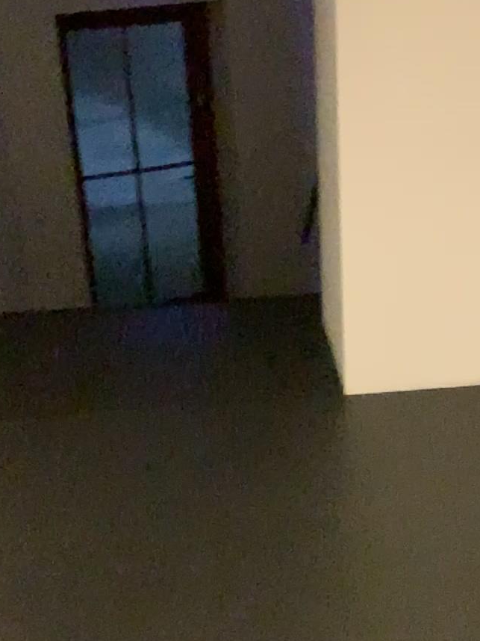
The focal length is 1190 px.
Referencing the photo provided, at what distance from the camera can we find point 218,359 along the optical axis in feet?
12.1

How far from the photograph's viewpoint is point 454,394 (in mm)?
3336

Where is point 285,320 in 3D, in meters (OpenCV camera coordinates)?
(0.15, 0.00, 4.01)

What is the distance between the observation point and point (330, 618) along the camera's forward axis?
2.37 m

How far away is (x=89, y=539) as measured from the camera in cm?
271

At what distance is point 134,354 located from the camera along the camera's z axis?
377 centimetres

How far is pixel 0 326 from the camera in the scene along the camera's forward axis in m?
4.09

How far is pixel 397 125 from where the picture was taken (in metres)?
3.10

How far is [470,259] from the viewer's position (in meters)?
3.24

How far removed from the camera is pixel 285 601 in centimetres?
244
